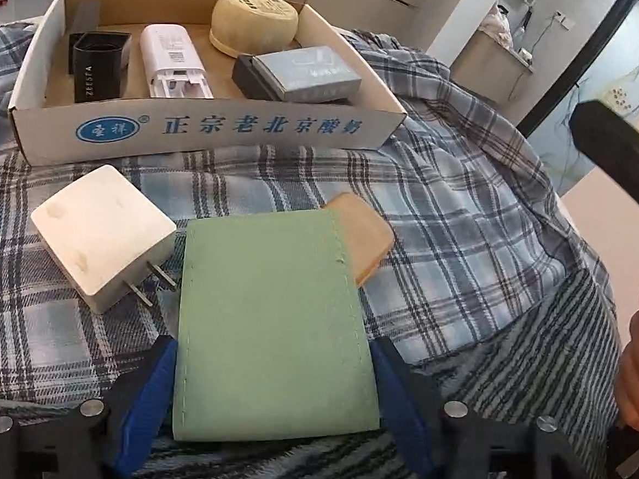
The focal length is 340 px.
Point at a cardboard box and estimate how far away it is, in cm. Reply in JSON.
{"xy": [209, 133], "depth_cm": 16.7}
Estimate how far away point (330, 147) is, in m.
0.22
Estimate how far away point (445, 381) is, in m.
0.13
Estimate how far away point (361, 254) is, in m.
0.16
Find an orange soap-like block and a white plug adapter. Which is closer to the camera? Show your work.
Orange soap-like block: at (365, 234), depth: about 16.5 cm
White plug adapter: at (105, 237), depth: about 11.6 cm
Comparison: 11.6 < 16.5
Answer: white plug adapter
